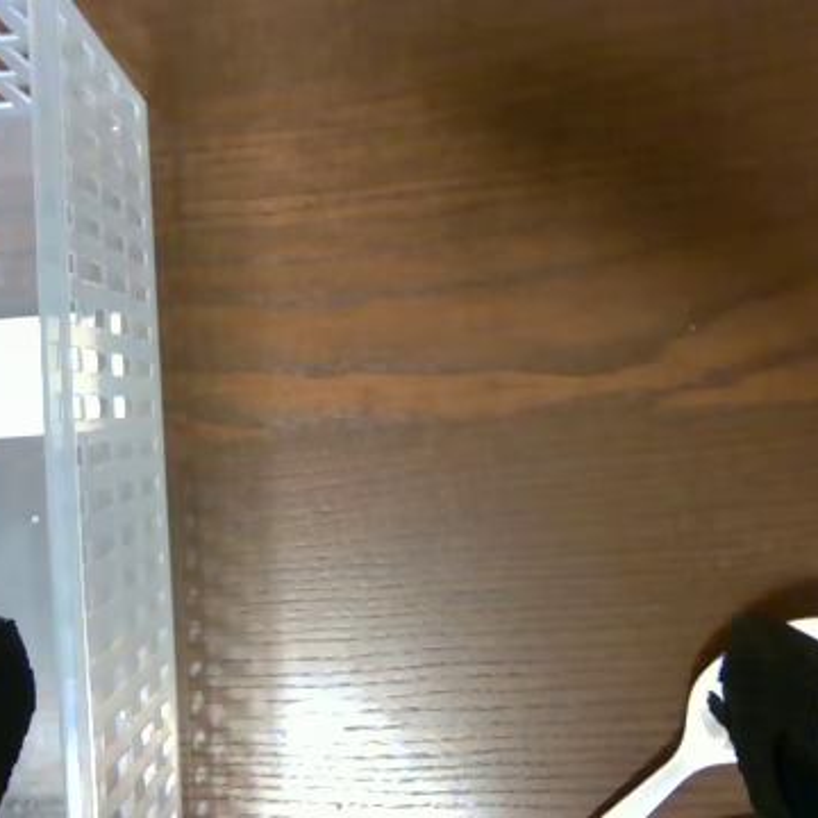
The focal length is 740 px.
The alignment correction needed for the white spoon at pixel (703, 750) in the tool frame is 12 cm right and 14 cm down.
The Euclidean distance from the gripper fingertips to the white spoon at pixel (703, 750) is 21 cm.
